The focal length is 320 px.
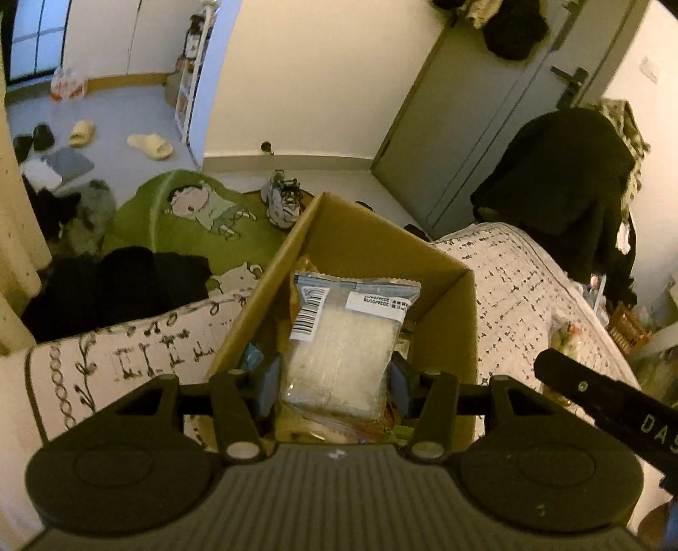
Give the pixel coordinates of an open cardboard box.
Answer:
(440,271)

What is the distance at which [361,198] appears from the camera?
4.435ft

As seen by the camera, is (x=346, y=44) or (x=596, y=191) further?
(x=346, y=44)

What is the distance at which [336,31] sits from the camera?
34.06 inches

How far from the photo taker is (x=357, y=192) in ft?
4.51

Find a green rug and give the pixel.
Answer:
[190, 224]

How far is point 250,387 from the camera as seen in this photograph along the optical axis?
0.09 metres

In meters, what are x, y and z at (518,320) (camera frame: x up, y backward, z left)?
(-0.053, -0.396, -0.260)

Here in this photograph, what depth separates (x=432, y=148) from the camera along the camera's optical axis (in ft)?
4.18

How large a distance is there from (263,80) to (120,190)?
0.62 m

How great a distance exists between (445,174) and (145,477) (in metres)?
1.41

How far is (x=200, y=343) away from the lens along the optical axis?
0.715 ft

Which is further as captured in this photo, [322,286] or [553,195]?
[553,195]

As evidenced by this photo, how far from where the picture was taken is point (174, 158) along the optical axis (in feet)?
3.43

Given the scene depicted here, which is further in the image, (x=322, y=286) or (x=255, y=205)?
(x=255, y=205)

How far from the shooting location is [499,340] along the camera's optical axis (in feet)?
1.18

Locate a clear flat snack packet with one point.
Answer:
(343, 339)

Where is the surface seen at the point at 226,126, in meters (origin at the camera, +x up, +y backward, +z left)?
(0.562, -0.983, 0.397)

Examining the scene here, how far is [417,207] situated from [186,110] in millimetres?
1125

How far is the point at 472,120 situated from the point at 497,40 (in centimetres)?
37.7
